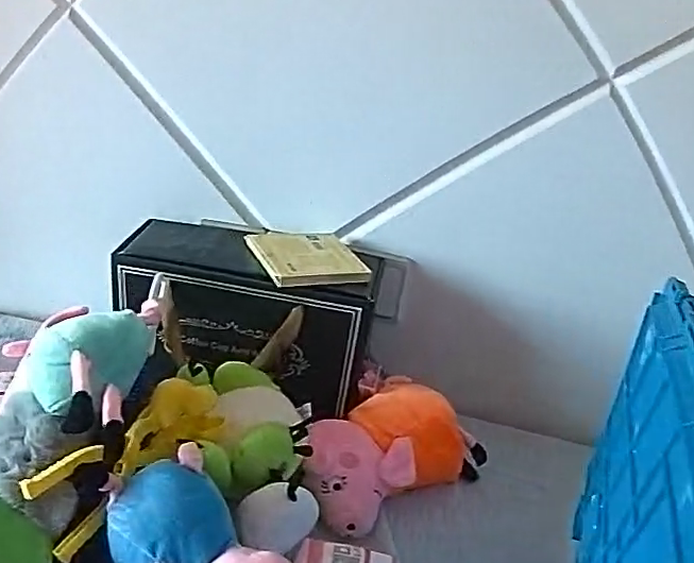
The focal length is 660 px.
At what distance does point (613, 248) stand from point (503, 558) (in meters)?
0.366

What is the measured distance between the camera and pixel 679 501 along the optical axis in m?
0.323

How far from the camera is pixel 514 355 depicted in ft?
2.580

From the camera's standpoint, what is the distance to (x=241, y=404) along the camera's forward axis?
0.594 metres

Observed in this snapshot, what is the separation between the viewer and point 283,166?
2.430ft

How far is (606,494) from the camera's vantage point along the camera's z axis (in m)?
0.473

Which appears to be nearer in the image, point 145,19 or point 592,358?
point 145,19

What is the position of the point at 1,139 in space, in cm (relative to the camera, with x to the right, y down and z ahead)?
(-44.7, -21.2, 77.7)

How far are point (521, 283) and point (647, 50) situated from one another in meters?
0.310

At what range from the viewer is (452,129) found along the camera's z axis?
2.269 feet

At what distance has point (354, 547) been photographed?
52.4 cm

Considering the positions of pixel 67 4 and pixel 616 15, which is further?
pixel 67 4

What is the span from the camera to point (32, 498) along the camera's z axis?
0.412 m

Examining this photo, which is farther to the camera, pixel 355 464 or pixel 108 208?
pixel 108 208

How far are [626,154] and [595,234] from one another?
0.328ft

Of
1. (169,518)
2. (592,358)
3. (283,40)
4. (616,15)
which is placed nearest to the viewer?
(169,518)

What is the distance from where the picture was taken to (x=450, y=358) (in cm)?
80.5

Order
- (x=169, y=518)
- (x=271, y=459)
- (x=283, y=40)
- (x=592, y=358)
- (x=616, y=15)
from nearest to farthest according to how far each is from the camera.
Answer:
(x=169, y=518) → (x=271, y=459) → (x=616, y=15) → (x=283, y=40) → (x=592, y=358)

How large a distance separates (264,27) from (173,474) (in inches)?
18.83

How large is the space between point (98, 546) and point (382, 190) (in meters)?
0.476

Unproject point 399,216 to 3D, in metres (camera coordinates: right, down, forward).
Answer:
(0.059, -0.075, 0.743)

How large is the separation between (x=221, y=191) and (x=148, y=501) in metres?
0.424

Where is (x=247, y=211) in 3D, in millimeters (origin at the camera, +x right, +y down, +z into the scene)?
(-116, -85, 772)
